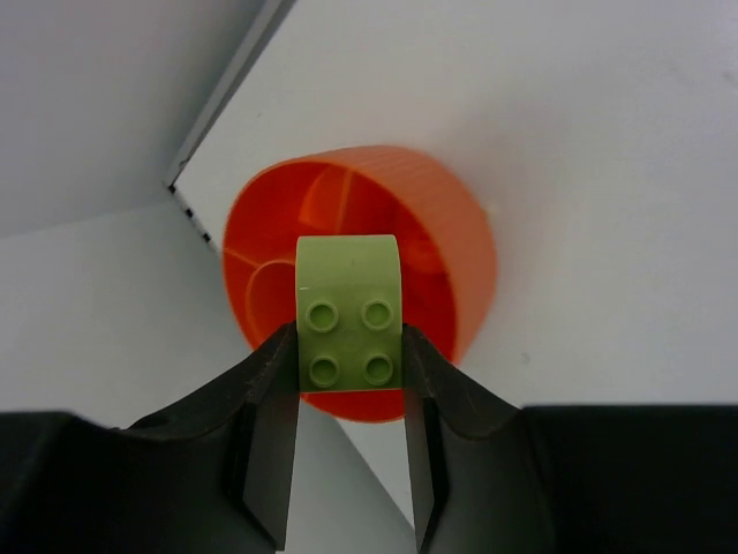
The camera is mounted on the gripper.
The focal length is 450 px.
For this photo, is the lime green four-stud plastic brick at pixel (347, 309) or the small round orange plastic bowl at pixel (466, 248) closer to the camera? Answer: The lime green four-stud plastic brick.
Report the point-to-point distance between the small round orange plastic bowl at pixel (466, 248) and the lime green four-stud plastic brick at pixel (347, 309). Answer: Approximately 104 millimeters.
Which sits closer to the camera, the spot at pixel (537, 384) or the spot at pixel (633, 454), in this frame? Answer: The spot at pixel (633, 454).
Compute the depth of the spot at pixel (219, 272) in camera coordinates. Answer: Approximately 513 millimeters.
In terms of depth, which comes first from the camera: the spot at pixel (720, 94) or the spot at pixel (484, 111)? Answer: The spot at pixel (720, 94).
Range to the spot at pixel (682, 21)? Answer: Approximately 197 millimeters.
Any idea how far the spot at pixel (633, 454) is from the spot at pixel (682, 21)? Answer: Approximately 239 millimeters.
